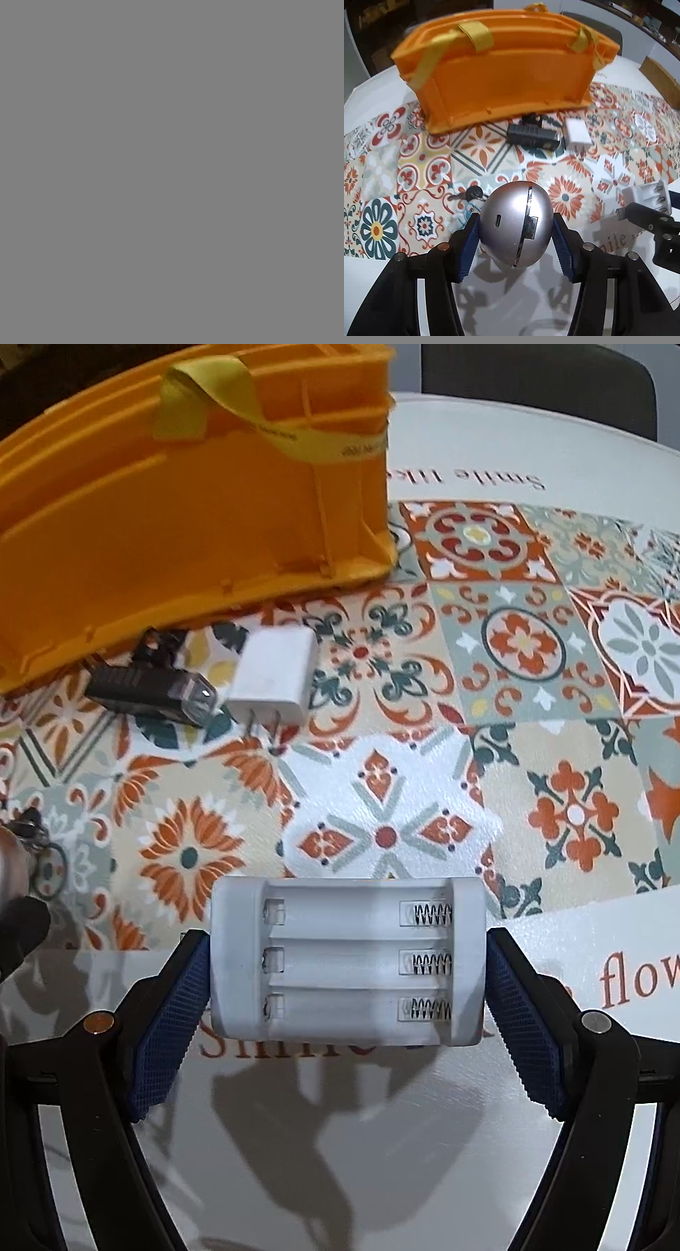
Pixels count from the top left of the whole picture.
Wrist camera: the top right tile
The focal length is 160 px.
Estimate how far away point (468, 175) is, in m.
0.202
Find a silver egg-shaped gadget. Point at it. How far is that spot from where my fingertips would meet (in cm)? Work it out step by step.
Where the fingertips would meet: at (515, 218), depth ≈ 13.1 cm
Silver egg-shaped gadget: at (516, 224), depth ≈ 9.5 cm
Forward = object depth - fingertip depth = 9.5 - 13.1 = -3.6 cm
Right of the fingertips ≈ 0.1 cm
Down from the fingertips ≈ -0.5 cm
Total distance = √(forward² + right² + down²) = √((-3.6)² + 0.1² + (-0.5)²) = 3.6 cm
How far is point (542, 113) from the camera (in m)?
0.252
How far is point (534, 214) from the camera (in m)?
0.099
